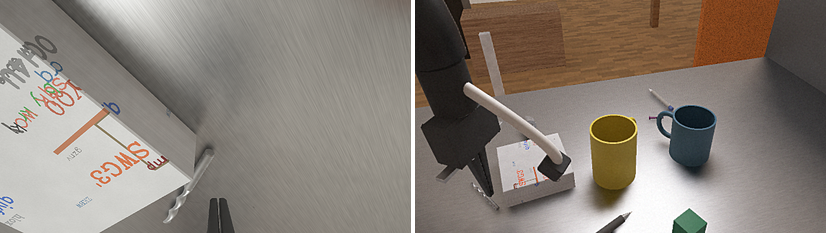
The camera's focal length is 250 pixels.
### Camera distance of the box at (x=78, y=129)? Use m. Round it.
The distance between the lens and the box at (x=78, y=129) is 0.11m.

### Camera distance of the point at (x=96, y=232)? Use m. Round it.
The distance between the lens and the point at (x=96, y=232) is 0.15m.

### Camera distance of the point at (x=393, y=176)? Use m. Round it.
The distance between the lens and the point at (x=393, y=176) is 0.17m.

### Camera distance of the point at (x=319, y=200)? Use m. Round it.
The distance between the lens and the point at (x=319, y=200) is 0.19m.

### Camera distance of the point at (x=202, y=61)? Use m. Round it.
The distance between the lens and the point at (x=202, y=61) is 0.13m.

